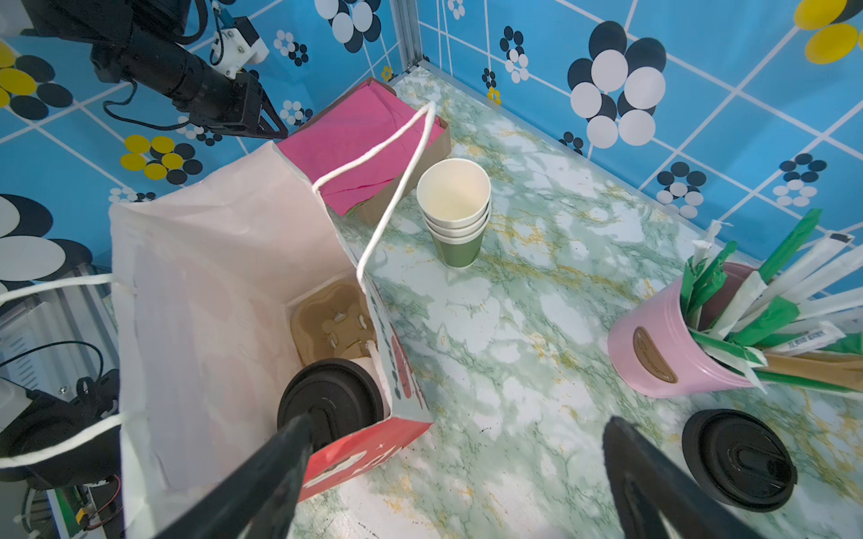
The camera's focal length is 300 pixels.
Measured against the claw, the black lid at 735,453 lies right.
Counting only the direction the gripper points, the black lid at 735,453 is ahead of the jaw tips by 5.5 inches.
To line up with the pink pot at 660,362, the gripper must shift right.
Seen from the wrist camera, the black lid at 735,453 sits off the gripper axis vertically, at 8.7 inches down.
In the gripper's forward direction, the gap from the tips to the pink pot at 660,362 measures 6.7 inches.
